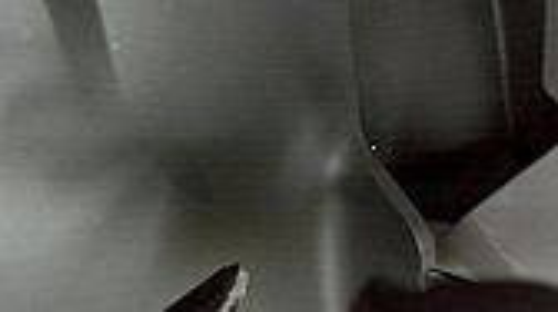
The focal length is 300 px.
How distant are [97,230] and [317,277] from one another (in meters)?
0.12

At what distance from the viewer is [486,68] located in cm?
25.5

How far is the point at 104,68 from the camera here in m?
0.12

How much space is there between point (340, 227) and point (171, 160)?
0.10 metres

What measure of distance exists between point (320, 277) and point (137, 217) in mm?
109

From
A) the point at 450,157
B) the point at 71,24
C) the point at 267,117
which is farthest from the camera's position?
the point at 450,157

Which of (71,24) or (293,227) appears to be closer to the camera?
(71,24)

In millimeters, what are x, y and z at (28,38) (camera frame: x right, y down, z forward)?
(-91, -47, 109)

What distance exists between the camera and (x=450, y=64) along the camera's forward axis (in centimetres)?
23.8

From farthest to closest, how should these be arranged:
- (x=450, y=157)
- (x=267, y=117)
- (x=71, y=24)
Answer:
1. (x=450, y=157)
2. (x=267, y=117)
3. (x=71, y=24)

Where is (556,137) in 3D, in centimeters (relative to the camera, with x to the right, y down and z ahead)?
(24.1, -2.3, 25.3)

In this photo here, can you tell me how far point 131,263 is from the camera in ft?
0.44

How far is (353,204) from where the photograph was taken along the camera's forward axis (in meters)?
0.17

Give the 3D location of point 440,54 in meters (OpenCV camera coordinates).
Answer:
(0.130, -0.086, 0.233)

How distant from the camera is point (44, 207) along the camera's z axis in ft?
0.39

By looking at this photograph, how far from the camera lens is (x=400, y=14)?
0.717 feet

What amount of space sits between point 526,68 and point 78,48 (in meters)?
0.33

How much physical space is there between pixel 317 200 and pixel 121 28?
0.13 meters

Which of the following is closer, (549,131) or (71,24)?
(71,24)

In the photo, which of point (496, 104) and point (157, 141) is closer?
point (157, 141)

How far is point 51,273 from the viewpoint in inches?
4.75

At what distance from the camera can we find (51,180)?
0.387 feet
